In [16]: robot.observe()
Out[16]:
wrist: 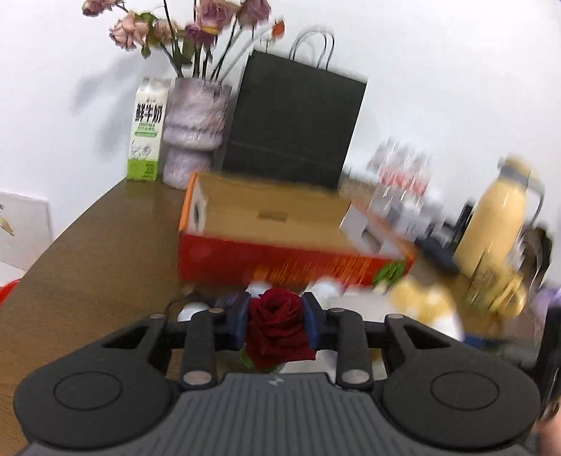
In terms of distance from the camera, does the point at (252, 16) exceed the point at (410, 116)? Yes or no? no
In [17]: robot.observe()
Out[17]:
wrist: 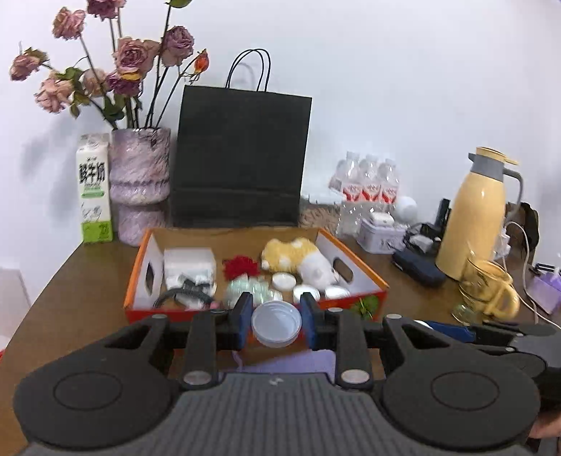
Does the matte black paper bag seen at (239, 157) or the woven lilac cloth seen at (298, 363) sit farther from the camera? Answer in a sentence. The matte black paper bag is further.
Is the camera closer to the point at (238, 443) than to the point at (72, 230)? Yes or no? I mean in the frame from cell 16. yes
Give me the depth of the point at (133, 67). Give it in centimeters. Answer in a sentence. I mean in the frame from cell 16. That's 50.9 centimetres.
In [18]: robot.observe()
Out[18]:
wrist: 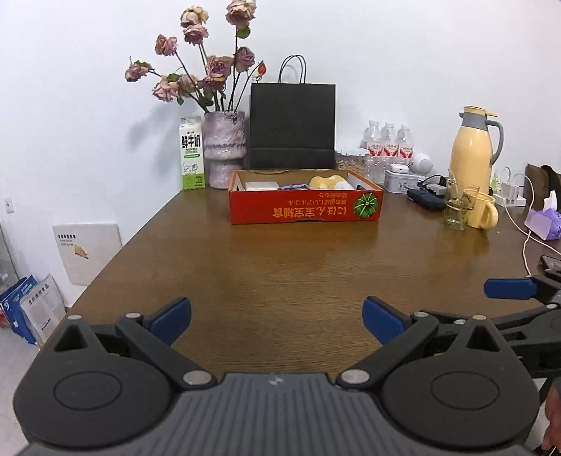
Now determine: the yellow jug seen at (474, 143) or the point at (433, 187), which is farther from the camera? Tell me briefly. Looks like the point at (433, 187).
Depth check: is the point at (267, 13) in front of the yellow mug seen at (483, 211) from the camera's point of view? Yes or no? no
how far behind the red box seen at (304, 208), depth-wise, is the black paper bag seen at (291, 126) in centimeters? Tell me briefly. 20.5 centimetres behind.
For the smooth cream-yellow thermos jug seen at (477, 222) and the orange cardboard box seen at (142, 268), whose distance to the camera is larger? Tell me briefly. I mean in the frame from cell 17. The smooth cream-yellow thermos jug.
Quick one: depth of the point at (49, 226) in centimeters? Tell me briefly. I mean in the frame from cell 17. Depth: 52.9 centimetres.
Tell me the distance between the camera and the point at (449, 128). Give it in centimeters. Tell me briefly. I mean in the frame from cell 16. Roughly 65.6 centimetres.
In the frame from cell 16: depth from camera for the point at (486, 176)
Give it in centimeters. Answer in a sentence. It's 74.0 centimetres away.
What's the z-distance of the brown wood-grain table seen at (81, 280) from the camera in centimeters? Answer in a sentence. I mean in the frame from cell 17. It's about 35.8 centimetres away.
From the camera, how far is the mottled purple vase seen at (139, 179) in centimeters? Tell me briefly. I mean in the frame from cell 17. Depth: 44.7 centimetres.
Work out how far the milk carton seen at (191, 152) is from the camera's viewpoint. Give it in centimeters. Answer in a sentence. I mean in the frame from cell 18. That's 78.0 centimetres.
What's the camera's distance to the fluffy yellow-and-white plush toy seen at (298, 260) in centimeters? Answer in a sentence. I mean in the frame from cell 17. The depth is 45.7 centimetres.
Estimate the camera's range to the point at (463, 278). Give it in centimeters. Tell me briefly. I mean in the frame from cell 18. 35.4 centimetres from the camera.
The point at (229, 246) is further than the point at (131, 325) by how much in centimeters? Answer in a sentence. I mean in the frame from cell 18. It's 37.8 centimetres farther away.
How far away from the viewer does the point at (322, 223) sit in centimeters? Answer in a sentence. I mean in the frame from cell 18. The point at (322, 223) sits about 55.3 centimetres away.
